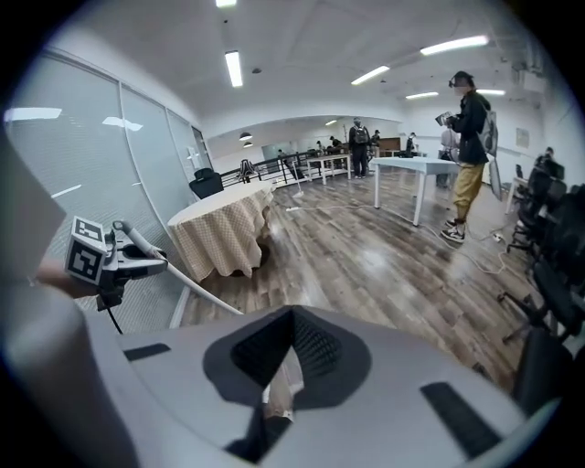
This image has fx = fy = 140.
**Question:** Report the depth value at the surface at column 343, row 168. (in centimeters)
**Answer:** 488.6 cm.

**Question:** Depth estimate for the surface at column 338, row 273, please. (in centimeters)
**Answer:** 110.0 cm.

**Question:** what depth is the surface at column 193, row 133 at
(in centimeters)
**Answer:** 217.9 cm.

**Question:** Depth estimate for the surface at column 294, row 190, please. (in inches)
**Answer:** 149.3 in.

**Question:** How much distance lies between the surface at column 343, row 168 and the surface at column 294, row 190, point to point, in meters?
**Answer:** 2.577 m.

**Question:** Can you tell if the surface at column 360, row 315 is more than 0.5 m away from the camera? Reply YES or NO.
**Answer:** YES.

